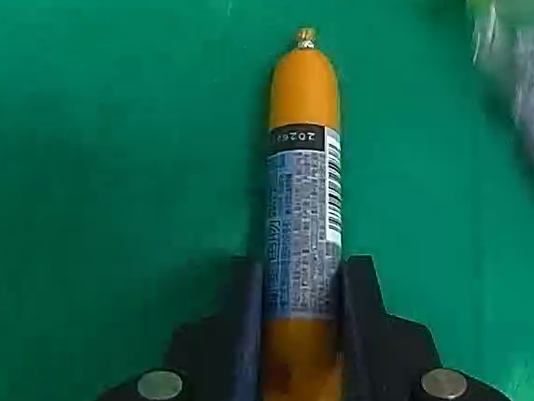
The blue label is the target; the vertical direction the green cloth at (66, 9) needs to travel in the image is down.
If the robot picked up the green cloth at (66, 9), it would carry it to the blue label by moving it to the right in the frame.
